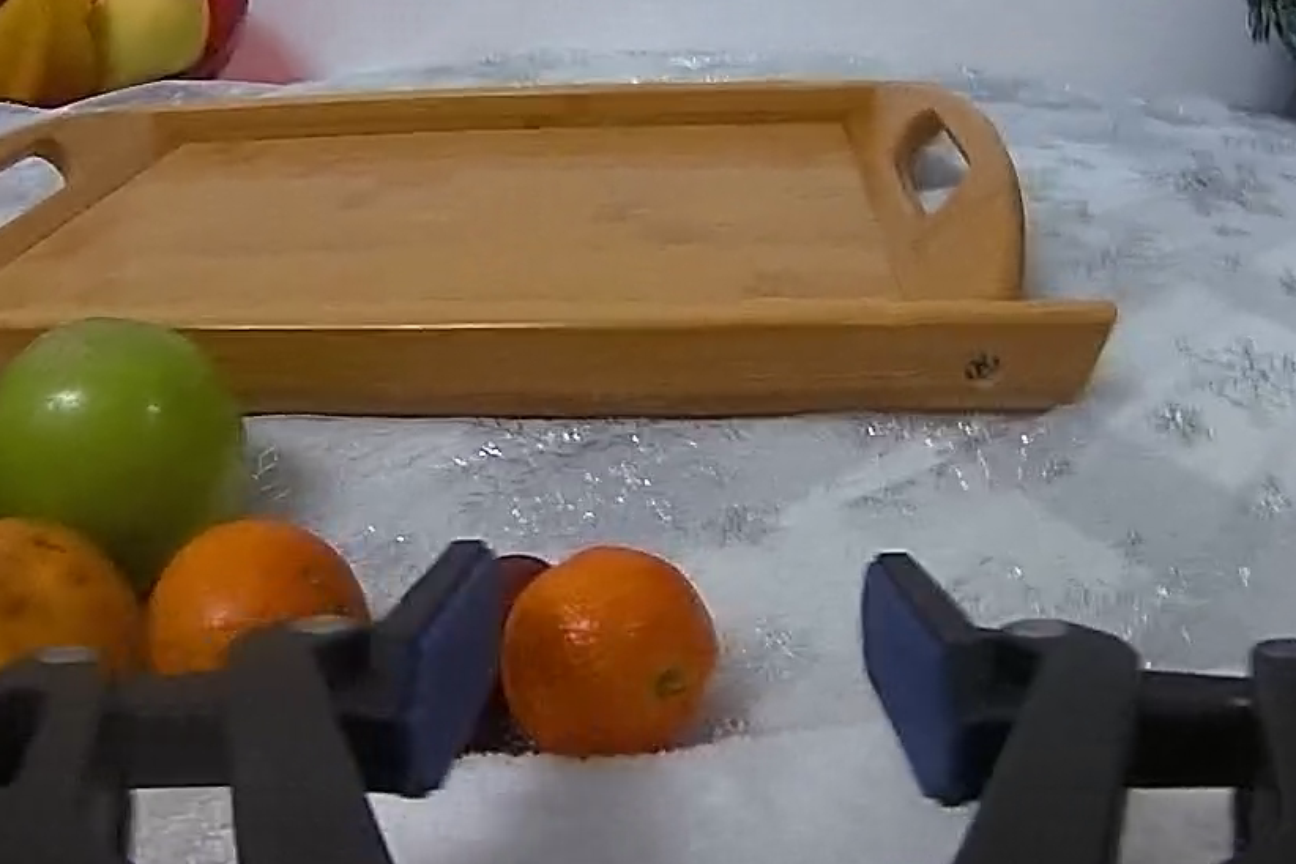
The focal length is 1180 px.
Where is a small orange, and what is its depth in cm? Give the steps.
Pixel: (607, 650)
Edges: (610, 547), (610, 754)
Span in the image = 754 - 547 = 207 px
Physical span ≈ 3.3 cm
Distance from the camera = focal length · physical span / span in the image = 1180 · 3.3 / 207 = 18.8 cm
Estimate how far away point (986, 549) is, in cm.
22.6
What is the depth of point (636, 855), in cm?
15.0
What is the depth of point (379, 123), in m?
0.501
